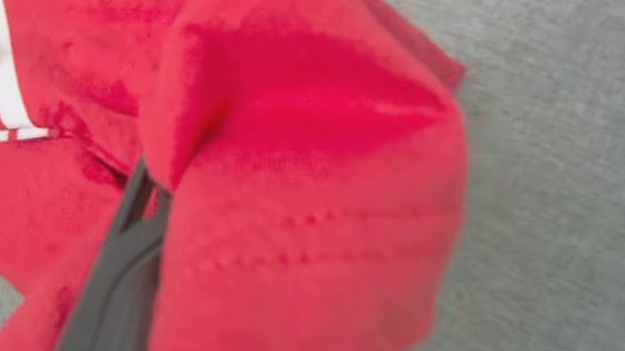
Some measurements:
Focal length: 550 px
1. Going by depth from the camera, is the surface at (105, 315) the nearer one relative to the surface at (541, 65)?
Yes
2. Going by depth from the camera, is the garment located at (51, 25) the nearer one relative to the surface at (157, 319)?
No
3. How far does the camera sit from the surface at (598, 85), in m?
0.180
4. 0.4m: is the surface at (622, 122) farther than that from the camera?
No
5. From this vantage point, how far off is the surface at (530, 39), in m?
0.183
